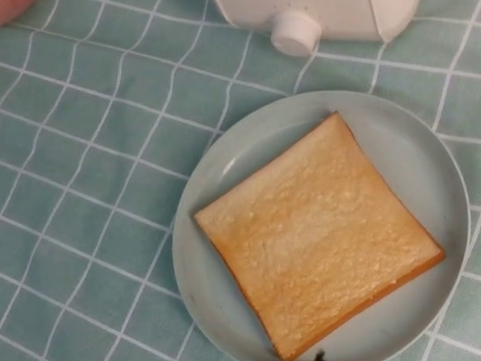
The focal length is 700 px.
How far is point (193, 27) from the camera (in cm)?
54.2
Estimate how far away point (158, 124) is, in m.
0.53
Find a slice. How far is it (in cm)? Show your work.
Position in the image: (322, 241)
Edges: (242, 292), (388, 186)
Span in the image = sqrt((388 - 242)**2 + (292 - 186)**2) = 180 px
Physical span ~ 10.9 cm
Distance = focal length * physical span / span in the image = 700 * 10.9 / 180 = 42.4 cm
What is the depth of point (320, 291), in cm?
41.8
